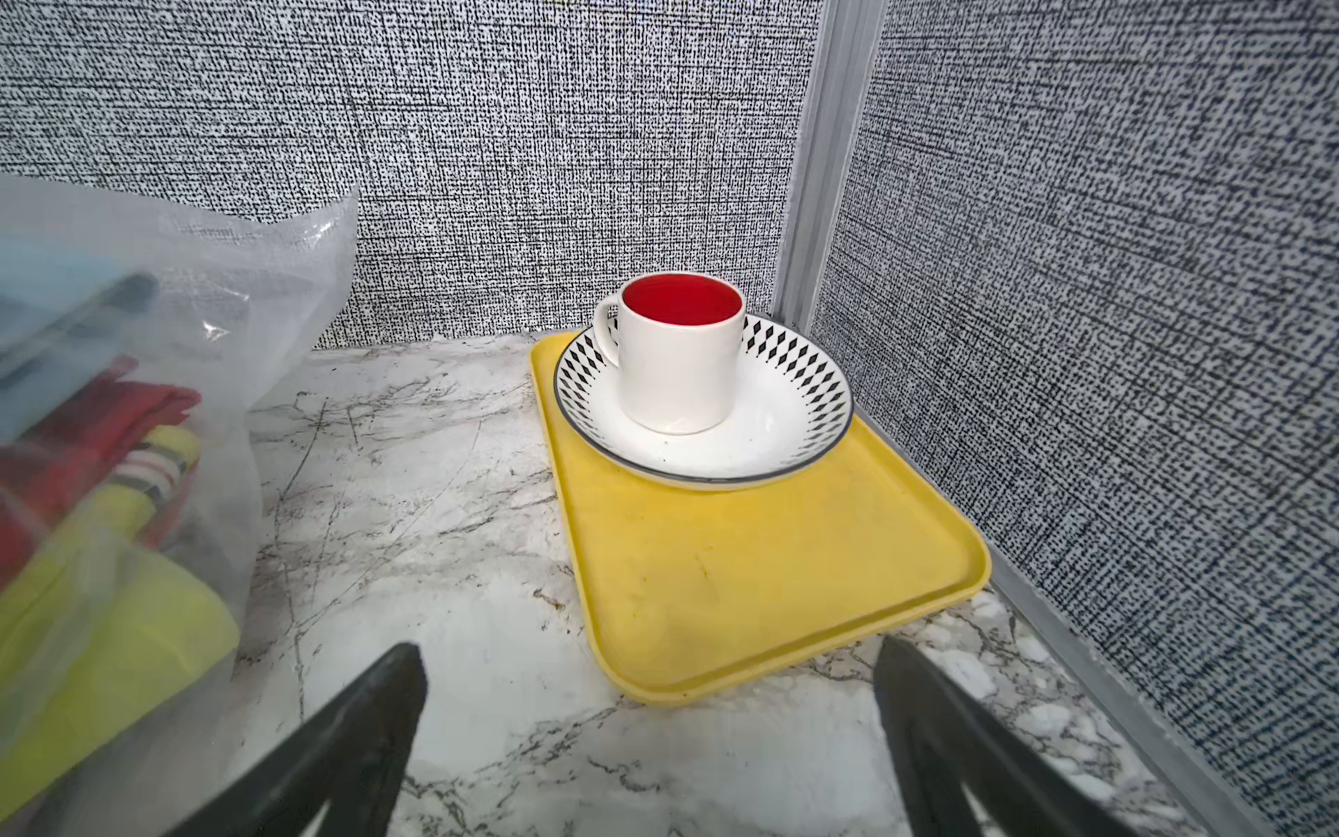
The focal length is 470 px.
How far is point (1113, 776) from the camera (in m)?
0.188
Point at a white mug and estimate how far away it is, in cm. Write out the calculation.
Pixel: (681, 364)
Opposite edges: (657, 430), (673, 272)
Size in the image = sqrt((673 - 657)^2 + (430 - 272)^2) = 159 px
Actual size: about 10.6 cm
Depth = focal length * actual size / size in the image = 470 * 10.6 / 159 = 31.3 cm
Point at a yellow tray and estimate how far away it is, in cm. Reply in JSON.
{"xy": [761, 601], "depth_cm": 23.8}
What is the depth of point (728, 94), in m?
0.394
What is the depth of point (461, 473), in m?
0.312
